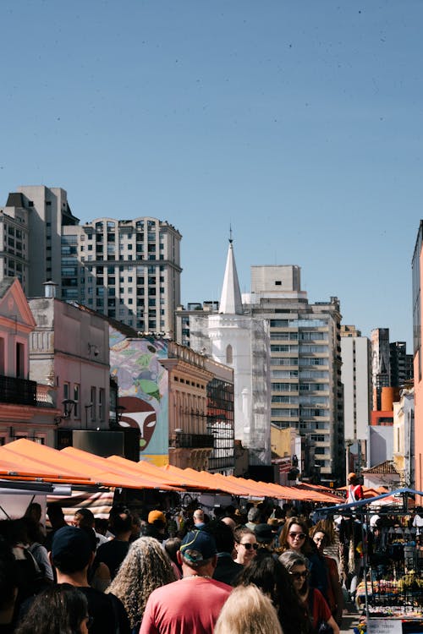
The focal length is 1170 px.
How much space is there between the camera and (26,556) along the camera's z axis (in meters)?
8.14

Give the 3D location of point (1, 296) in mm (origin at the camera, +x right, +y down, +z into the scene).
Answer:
(-5919, -584, 32938)

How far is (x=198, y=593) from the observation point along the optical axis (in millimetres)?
6367

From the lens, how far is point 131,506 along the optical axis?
27719mm

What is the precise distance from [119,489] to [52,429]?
15554mm

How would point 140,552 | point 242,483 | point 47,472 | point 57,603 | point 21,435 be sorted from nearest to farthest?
1. point 57,603
2. point 140,552
3. point 47,472
4. point 242,483
5. point 21,435

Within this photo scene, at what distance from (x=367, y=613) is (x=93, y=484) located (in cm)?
427

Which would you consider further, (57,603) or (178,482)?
(178,482)

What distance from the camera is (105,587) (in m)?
8.59

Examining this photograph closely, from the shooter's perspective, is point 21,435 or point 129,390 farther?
point 129,390

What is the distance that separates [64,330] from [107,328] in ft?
18.4

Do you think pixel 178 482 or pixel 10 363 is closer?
pixel 178 482

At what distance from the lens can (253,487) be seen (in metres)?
27.5

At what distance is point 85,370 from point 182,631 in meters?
35.2

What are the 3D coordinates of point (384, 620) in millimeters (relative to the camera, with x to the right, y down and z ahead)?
(1593, 2793, 10773)

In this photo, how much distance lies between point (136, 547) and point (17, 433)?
85.3ft

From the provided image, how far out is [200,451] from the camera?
6875 cm

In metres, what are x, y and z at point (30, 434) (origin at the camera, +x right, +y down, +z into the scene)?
(-5.26, 3.40, 33.94)

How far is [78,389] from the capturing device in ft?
133

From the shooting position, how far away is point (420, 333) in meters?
44.4

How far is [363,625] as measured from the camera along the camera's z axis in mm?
11133

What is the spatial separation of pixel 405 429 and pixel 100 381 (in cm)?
2762

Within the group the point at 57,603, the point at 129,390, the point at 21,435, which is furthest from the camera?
the point at 129,390
